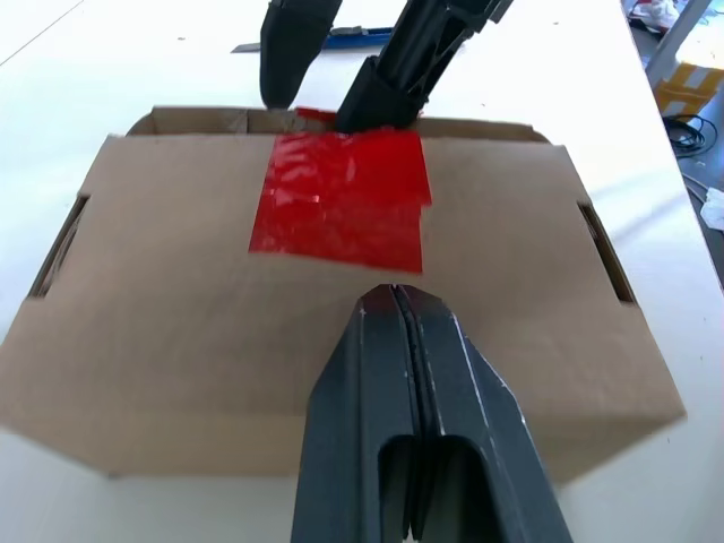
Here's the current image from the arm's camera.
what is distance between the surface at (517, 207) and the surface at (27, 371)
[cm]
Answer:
12.6 centimetres
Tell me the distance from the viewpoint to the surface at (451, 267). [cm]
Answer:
11.2 centimetres
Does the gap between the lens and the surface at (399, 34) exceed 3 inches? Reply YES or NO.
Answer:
YES
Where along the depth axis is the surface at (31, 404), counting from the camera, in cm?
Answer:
9.7 centimetres
